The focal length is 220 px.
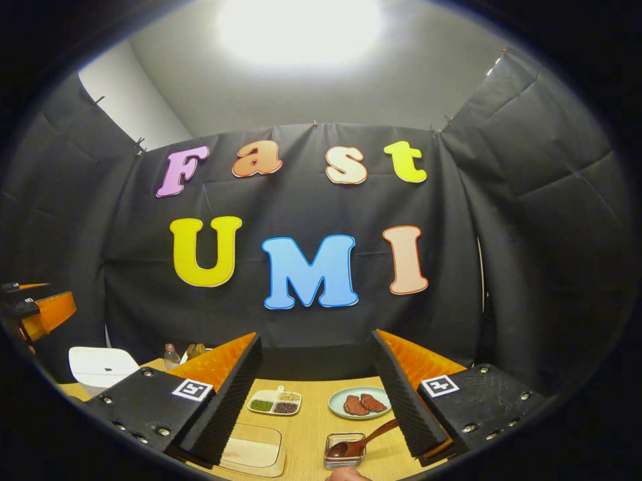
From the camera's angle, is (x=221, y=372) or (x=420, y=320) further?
(x=420, y=320)

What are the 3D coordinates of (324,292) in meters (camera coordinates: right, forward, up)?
(0.013, 0.824, -0.230)

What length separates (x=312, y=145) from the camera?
100.5 centimetres

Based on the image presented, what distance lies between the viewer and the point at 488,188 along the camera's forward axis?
67.4 centimetres

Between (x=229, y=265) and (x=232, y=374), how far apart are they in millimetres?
806

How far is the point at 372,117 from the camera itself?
6.630 feet

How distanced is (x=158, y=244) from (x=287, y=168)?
0.743 meters

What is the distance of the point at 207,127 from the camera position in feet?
7.273

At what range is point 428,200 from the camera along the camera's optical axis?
91.6 centimetres

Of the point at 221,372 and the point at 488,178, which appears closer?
the point at 221,372

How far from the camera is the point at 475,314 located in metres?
0.687

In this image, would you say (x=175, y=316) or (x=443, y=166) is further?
(x=443, y=166)

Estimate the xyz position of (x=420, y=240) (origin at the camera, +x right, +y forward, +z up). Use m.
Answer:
(0.432, 0.870, 0.000)

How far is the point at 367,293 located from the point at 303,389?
503mm

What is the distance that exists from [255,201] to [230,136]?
54.1cm

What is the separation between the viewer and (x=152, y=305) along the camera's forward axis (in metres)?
0.723

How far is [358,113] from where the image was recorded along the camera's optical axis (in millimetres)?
1992

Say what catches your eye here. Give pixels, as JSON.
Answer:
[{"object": "shallow tray", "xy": [251, 453]}, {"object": "small clear container", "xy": [344, 450]}]
